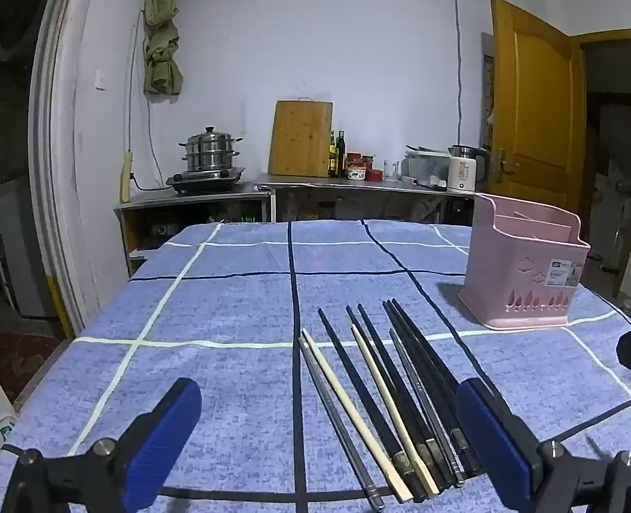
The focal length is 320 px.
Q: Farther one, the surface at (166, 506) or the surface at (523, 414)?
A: The surface at (523, 414)
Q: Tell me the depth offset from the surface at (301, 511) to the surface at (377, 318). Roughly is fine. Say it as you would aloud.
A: Twenty centimetres
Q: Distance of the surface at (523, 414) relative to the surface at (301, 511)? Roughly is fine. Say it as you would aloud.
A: Eighteen centimetres
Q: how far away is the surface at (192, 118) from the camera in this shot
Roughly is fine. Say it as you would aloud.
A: One hundred sixty centimetres
